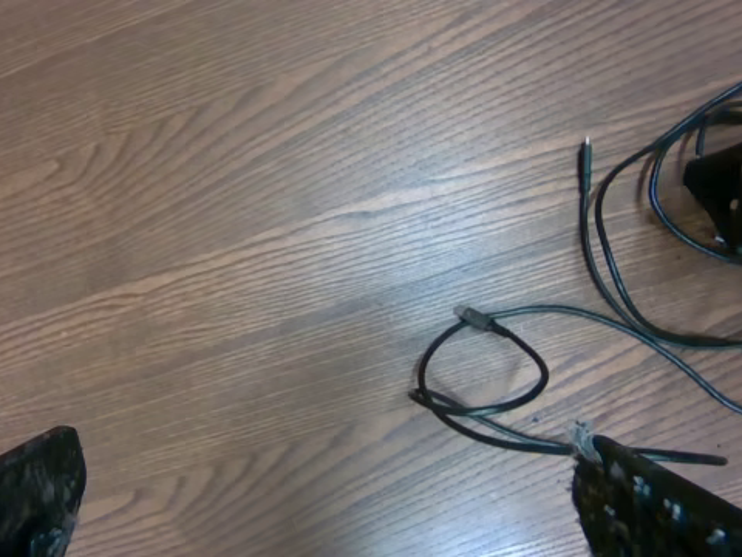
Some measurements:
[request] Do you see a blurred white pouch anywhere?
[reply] No.
[request] Point to a plug, then give the depth in inches. Not visible? Then just say none.
[reply] (473, 319), 15.1 inches
